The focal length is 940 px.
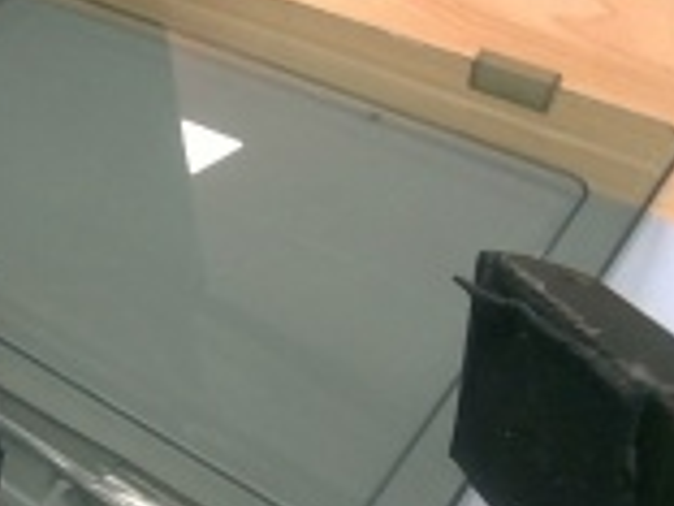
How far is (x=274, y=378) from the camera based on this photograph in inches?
7.95

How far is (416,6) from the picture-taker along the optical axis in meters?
0.305

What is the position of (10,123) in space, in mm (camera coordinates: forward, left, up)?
(254, 90, 36)

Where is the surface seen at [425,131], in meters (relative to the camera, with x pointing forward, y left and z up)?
(0.245, -0.020, 0.029)

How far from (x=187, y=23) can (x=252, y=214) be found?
0.246ft

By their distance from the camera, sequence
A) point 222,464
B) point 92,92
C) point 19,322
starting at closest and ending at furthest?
point 222,464 → point 19,322 → point 92,92

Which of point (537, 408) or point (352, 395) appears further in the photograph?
point (352, 395)

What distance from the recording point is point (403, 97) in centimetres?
25.3

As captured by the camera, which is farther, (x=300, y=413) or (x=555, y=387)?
(x=300, y=413)

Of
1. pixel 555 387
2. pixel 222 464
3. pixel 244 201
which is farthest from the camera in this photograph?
pixel 244 201

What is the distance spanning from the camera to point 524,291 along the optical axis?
0.098 metres

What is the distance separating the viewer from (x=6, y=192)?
0.779 ft

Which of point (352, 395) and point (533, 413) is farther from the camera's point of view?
point (352, 395)

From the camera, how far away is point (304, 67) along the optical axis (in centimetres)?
26.1

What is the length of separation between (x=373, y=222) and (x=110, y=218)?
0.065 metres

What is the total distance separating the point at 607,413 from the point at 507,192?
0.496ft

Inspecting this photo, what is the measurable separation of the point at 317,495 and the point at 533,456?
0.317 feet

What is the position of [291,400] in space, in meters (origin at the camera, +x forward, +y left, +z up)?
(0.198, 0.010, -0.031)

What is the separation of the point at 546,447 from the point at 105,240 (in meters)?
0.157

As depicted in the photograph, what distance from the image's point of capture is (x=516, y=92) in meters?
0.250

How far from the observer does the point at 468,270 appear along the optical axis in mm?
218

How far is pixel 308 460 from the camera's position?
7.45 inches

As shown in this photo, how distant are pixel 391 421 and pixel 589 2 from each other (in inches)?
6.41
